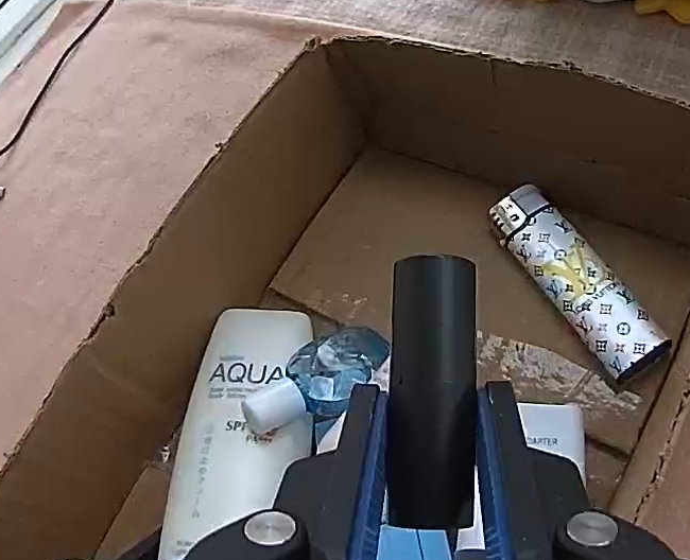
point (219,231) further than 10 centimetres from cam
yes

Estimate depth: point (186,396). Use centimeters. Answer in a sentence.
The camera is 24.9 centimetres from point (186,396).

Work out how far point (324,34) is from point (175,447). Use centimeters. Tell me briefly.
Close to 22.5 centimetres.

